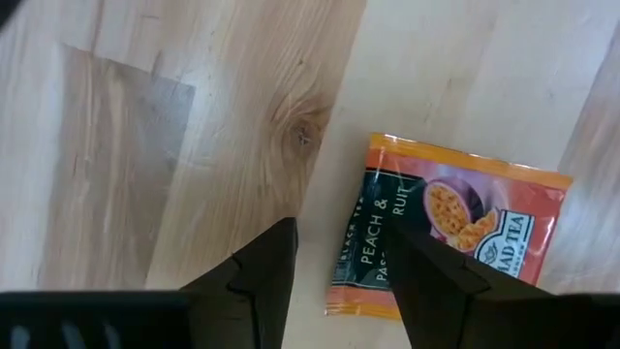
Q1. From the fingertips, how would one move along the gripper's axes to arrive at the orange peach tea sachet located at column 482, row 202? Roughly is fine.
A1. 45 millimeters to the right, 13 millimeters up and 4 millimeters back, relative to the hand.

